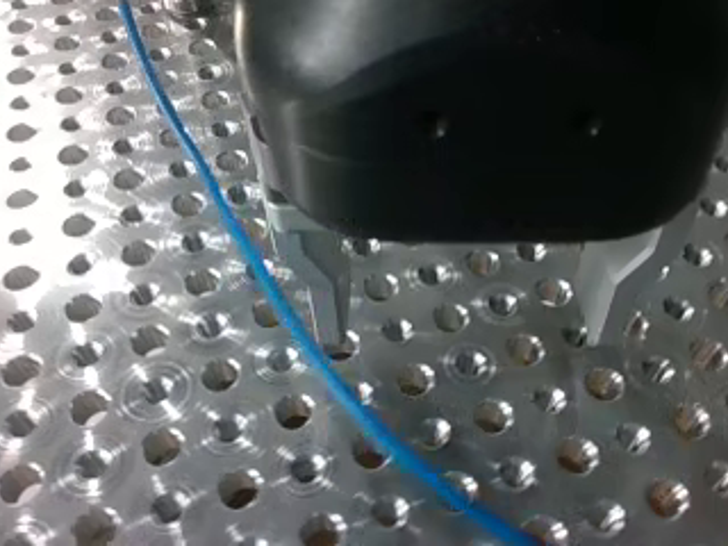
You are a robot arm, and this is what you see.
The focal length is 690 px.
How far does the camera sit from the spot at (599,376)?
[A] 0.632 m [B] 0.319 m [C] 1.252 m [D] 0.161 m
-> [D]
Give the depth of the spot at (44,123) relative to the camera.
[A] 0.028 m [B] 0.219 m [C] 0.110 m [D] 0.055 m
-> [B]
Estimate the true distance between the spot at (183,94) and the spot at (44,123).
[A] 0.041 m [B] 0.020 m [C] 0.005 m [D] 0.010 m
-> [A]
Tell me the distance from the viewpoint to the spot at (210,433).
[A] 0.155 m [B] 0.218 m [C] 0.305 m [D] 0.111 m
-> [A]
